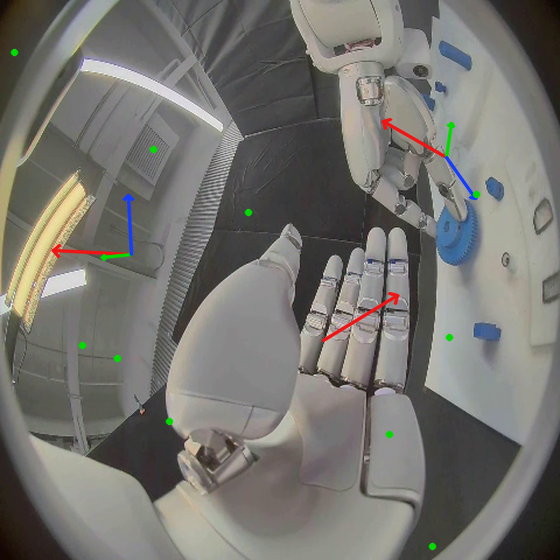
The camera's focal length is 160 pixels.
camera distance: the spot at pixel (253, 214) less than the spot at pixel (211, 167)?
Yes.
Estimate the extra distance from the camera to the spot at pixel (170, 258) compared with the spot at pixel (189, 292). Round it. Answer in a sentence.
It's 10 inches farther away.
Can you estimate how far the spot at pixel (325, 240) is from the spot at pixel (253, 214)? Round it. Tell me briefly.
About 17 inches, straight-line.
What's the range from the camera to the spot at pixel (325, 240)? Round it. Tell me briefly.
Estimated at 28 inches.
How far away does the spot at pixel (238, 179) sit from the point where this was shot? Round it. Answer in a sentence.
It's about 40 inches away.
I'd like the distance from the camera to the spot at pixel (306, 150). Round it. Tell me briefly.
About 32 inches from the camera.
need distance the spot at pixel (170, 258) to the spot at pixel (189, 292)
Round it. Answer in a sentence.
I'd say 20 inches.
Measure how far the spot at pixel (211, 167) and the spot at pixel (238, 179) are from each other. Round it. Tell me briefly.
About 19 inches, straight-line.
